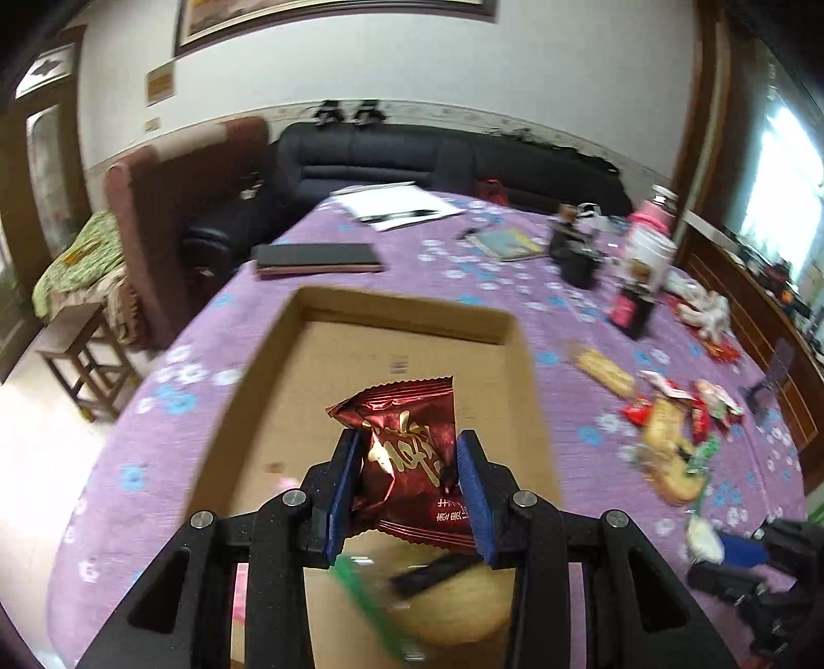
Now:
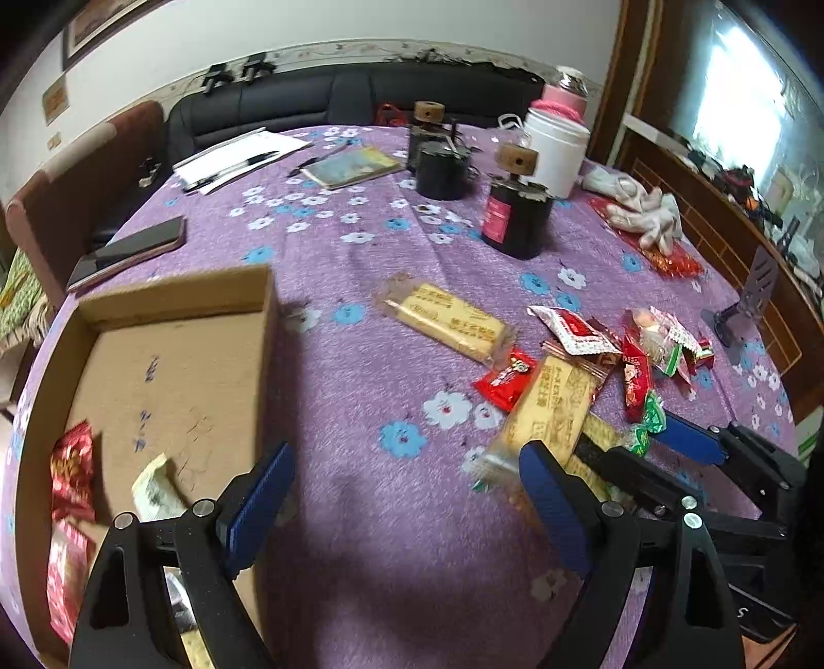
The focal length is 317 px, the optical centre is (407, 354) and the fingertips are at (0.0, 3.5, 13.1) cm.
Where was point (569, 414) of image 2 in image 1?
[672, 428]
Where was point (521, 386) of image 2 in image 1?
[647, 412]
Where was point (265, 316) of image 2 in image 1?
[517, 348]
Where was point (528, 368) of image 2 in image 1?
[649, 403]
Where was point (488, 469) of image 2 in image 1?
[640, 451]
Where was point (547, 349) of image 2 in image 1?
[655, 394]
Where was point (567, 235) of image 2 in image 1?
[658, 326]
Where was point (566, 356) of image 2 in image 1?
[667, 398]
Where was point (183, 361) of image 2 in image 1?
[434, 365]
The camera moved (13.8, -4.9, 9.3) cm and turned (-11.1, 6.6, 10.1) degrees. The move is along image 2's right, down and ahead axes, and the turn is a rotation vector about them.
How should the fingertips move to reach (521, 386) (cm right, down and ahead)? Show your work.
Same point in image 1: (647, 412)
Lens distortion: too large to triangulate
Estimated depth: about 16.9 cm
Right of the camera: about 6.4 cm
Down from the camera: about 1.8 cm
From the fingertips = (right, down, depth) - fingertips = (6.4, 1.8, 16.9) - (0.0, 3.5, 13.1) = (6.4, -1.7, 3.8) cm
Between the fingers? no
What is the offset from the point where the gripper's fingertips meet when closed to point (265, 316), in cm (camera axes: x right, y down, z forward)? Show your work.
Same point in image 1: (517, 348)
Lens distortion: too large to triangulate
Estimated depth: about 15.8 cm
Right of the camera: about -7.6 cm
Down from the camera: about -2.1 cm
From the fingertips = (right, down, depth) - fingertips = (-7.6, -2.1, 15.8) - (0.0, 3.5, 13.1) = (-7.6, -5.6, 2.7) cm
Between the fingers? no
